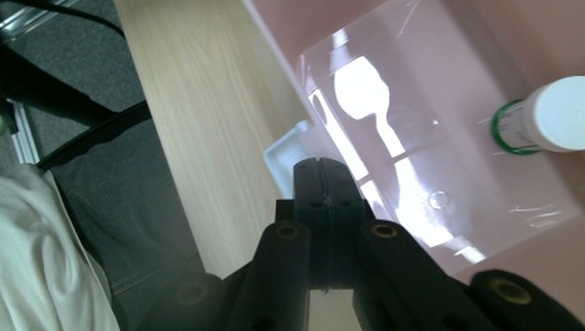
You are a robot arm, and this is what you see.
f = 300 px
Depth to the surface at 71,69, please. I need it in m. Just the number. 1.049
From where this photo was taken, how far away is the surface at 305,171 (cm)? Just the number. 10.7
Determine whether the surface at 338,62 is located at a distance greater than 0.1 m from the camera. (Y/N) Y.
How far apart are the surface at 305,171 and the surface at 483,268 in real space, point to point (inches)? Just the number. 7.4
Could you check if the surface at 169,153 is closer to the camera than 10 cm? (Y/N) N.
